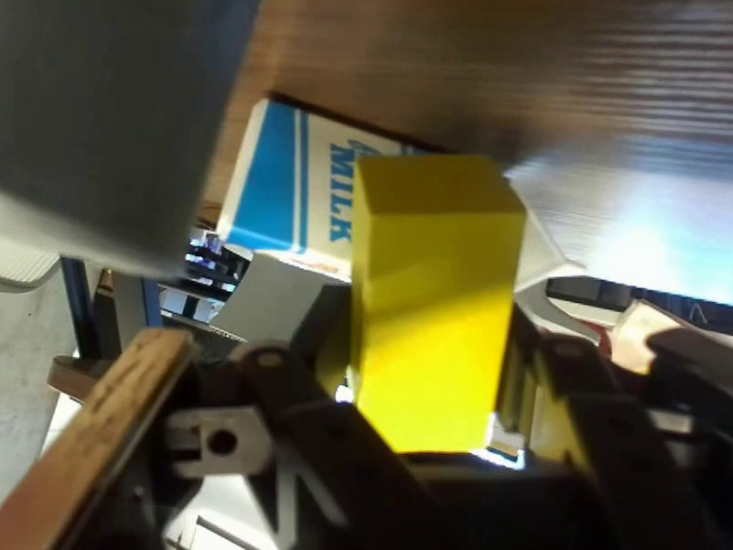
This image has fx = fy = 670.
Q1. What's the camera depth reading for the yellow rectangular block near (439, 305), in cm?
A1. 13.9

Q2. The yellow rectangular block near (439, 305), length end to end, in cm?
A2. 6.8

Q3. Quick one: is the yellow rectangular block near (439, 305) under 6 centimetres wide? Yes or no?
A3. Yes

